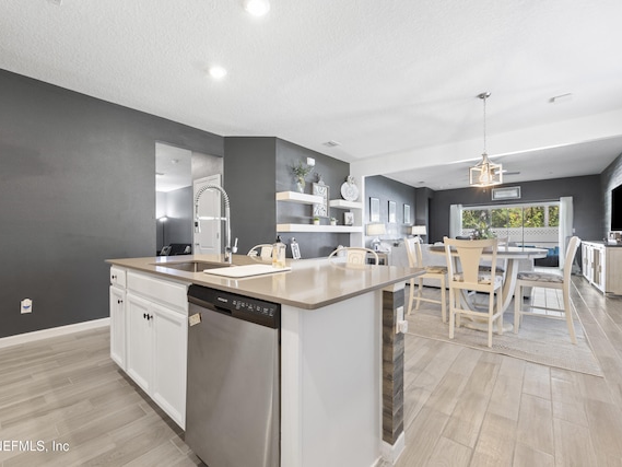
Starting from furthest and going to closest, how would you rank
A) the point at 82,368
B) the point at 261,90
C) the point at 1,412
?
the point at 261,90 > the point at 82,368 > the point at 1,412

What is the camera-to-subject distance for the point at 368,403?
1.34 meters

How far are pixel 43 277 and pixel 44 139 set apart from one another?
1.43 m

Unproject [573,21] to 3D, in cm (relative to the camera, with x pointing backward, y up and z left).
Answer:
(-227, 159, -196)

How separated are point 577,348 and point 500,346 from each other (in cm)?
65

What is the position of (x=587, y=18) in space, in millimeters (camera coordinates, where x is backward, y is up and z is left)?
(-2243, 1595, -2039)

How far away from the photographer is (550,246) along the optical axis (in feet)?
31.9

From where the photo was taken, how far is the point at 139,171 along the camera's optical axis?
3.67m

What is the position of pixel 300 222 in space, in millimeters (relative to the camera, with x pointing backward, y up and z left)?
(-5273, 200, 212)

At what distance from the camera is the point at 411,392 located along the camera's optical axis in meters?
2.04

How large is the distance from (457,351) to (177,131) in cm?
434

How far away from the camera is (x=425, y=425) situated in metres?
1.69

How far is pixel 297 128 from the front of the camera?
175 inches

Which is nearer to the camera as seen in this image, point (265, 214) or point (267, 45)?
point (267, 45)

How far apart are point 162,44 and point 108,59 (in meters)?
0.62

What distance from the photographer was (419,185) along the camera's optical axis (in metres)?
9.89

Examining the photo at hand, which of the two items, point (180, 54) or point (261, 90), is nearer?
point (180, 54)

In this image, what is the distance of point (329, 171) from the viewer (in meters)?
6.04

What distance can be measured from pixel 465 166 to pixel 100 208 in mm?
7321

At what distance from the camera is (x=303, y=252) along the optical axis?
531cm

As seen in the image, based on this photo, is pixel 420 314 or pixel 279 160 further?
pixel 279 160

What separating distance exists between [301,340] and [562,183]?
10.6m

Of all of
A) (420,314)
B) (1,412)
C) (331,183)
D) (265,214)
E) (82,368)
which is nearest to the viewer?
(1,412)
